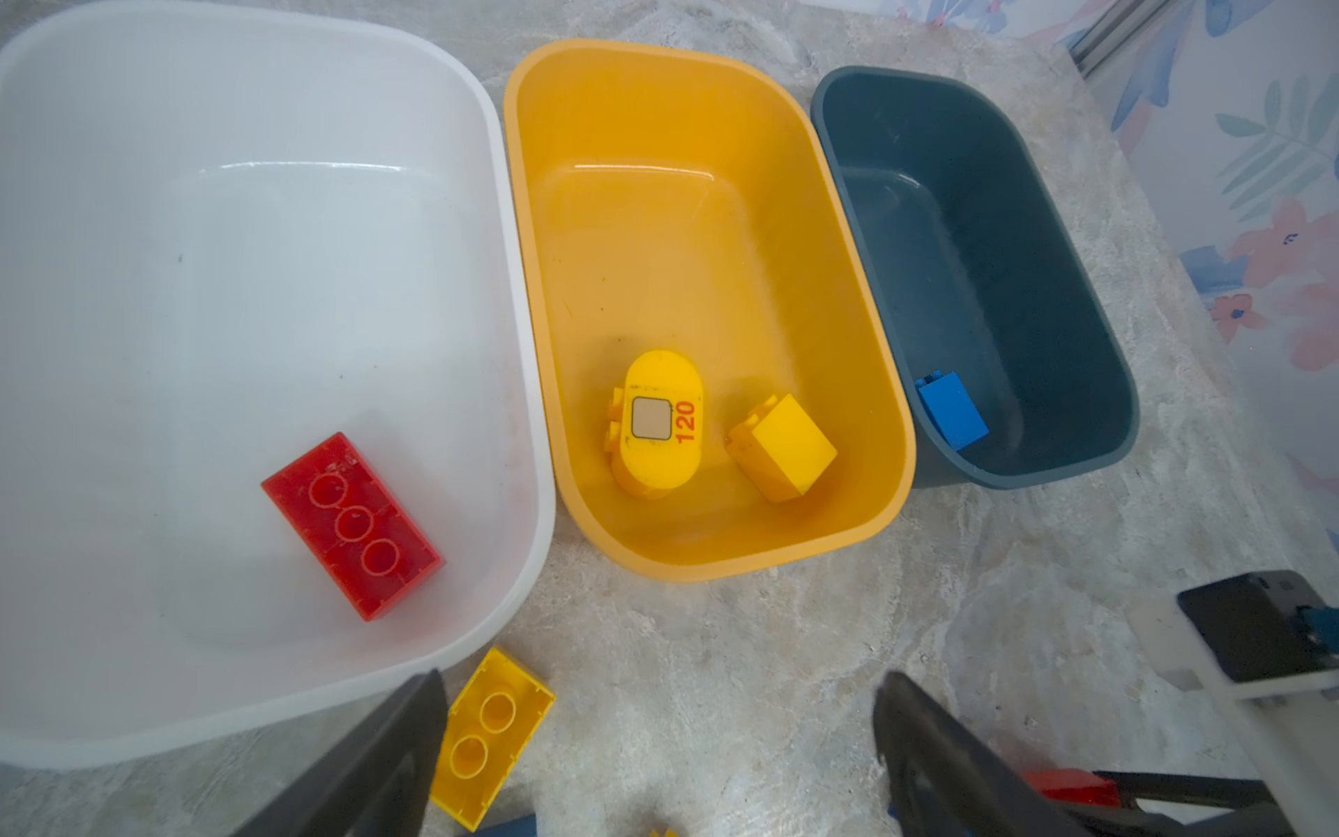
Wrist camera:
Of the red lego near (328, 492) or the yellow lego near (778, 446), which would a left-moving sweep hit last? The red lego.
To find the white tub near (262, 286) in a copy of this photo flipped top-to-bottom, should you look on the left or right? Left.
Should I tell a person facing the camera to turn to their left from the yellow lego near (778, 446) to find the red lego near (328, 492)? No.
